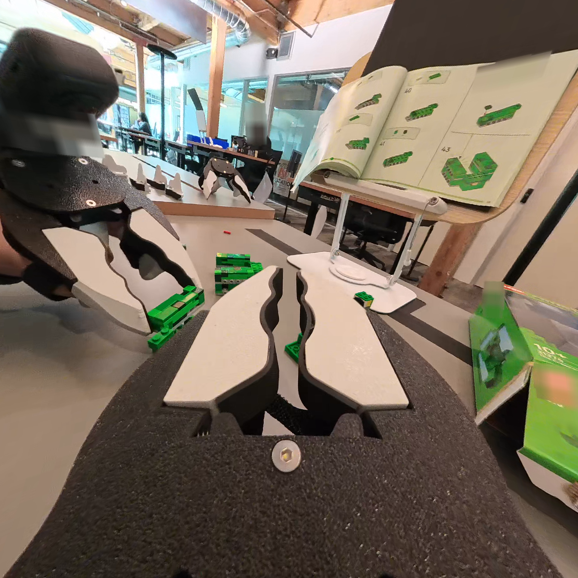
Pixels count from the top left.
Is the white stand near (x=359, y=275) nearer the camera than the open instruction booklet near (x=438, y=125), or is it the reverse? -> The open instruction booklet, I think.
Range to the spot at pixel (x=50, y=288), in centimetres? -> Looks like 16.8 cm.
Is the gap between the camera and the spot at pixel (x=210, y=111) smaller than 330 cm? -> No
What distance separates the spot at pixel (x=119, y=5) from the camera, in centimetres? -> About 497.1 cm.
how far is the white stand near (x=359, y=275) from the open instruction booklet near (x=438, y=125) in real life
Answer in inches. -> It comes to 9.8 in.
